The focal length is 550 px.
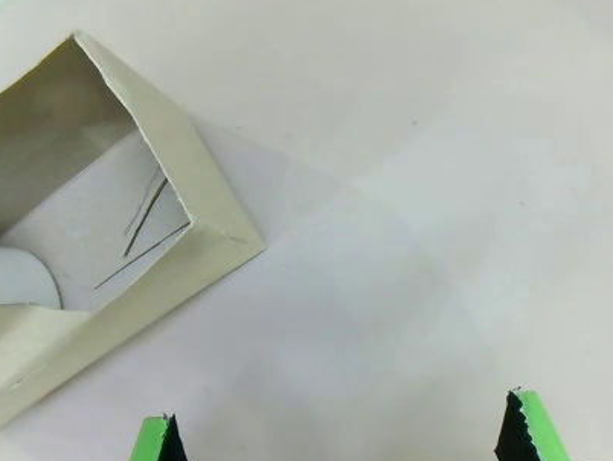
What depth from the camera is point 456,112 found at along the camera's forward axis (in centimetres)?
24.3

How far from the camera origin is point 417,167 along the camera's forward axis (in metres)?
0.24

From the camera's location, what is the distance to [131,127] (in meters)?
0.26

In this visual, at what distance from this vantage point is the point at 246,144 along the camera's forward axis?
256mm

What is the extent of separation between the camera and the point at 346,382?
232mm

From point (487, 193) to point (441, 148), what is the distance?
28mm

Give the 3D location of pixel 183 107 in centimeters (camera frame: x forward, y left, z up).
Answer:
(26.4, 6.0, 6.1)

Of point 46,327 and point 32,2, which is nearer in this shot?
point 46,327

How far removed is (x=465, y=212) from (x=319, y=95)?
0.09 metres

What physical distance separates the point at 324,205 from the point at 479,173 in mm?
71

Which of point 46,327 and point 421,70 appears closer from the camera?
point 46,327

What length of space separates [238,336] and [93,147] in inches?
4.54

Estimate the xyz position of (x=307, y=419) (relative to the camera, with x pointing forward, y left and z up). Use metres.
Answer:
(0.233, 0.000, -0.082)

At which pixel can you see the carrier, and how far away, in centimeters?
(52, 275), 26.2 centimeters

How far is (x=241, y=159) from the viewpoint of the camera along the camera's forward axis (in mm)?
255

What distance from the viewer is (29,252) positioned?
26.5 cm

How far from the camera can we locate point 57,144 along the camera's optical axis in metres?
0.23

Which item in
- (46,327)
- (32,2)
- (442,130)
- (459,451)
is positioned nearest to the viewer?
(46,327)
